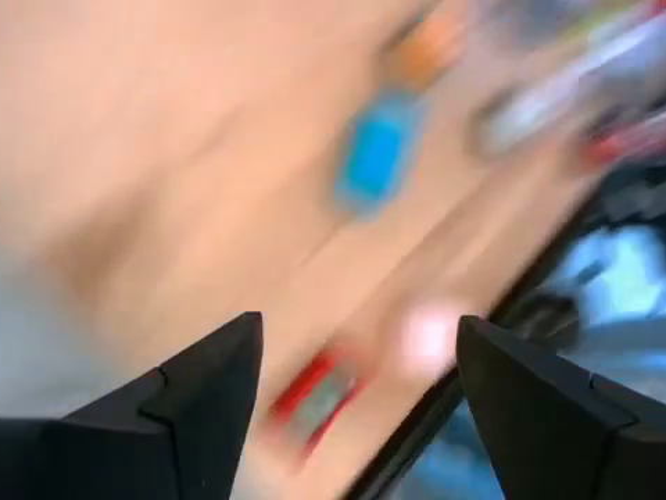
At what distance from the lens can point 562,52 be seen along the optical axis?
0.44 meters

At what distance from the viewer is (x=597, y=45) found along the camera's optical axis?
17.75 inches

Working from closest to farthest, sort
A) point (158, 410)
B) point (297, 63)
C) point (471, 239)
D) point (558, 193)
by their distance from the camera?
point (158, 410)
point (297, 63)
point (471, 239)
point (558, 193)

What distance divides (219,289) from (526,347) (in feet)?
0.62

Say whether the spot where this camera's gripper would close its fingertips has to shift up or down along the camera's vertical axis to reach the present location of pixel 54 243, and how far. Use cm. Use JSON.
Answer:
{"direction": "up", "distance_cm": 2.3}

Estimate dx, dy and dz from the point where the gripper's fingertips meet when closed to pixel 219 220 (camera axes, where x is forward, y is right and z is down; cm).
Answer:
(13.8, -6.9, -3.7)

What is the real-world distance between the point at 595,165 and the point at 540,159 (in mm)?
62

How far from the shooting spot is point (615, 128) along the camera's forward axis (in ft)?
1.50

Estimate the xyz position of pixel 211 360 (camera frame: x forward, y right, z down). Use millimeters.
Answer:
(77, -21, 19)

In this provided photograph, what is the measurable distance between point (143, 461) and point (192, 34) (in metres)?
0.24

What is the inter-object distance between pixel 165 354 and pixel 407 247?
178mm

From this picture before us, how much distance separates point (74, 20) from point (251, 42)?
9.2 cm

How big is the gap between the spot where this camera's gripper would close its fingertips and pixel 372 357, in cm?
20.5

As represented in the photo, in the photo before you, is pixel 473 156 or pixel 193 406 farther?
pixel 473 156

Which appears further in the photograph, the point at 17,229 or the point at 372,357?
the point at 372,357

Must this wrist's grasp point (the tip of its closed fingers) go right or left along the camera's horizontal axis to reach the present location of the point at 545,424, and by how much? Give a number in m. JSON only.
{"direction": "right", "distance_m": 0.028}

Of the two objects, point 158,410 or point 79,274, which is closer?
point 158,410

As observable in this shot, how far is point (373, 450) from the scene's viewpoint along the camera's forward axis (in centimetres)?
30.7

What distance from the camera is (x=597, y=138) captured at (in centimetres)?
42.5

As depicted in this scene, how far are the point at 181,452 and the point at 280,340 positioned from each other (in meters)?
0.21

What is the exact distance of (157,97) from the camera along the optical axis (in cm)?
22.9

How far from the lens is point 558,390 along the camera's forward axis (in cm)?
6.8

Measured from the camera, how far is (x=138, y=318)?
0.22m

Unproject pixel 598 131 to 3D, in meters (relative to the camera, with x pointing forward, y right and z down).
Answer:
(0.440, 0.255, -0.114)

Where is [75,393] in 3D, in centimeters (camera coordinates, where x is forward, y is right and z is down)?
(20.7, -12.3, 6.8)

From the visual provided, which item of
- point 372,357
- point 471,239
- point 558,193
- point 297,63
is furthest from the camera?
point 558,193

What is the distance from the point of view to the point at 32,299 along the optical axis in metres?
0.20
